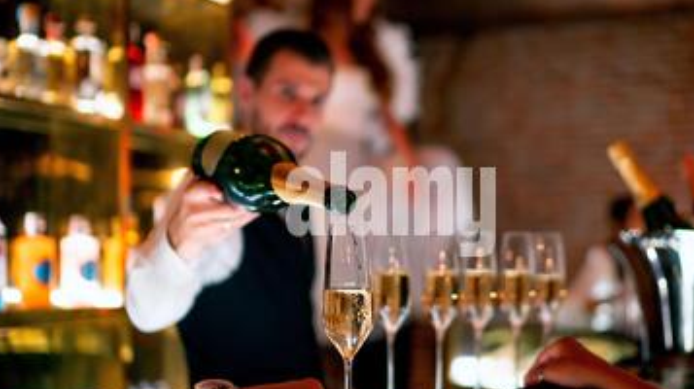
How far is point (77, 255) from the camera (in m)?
2.52
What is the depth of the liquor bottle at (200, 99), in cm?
310.0
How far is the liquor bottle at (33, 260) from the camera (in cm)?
239.5
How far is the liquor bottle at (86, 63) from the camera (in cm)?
257.8
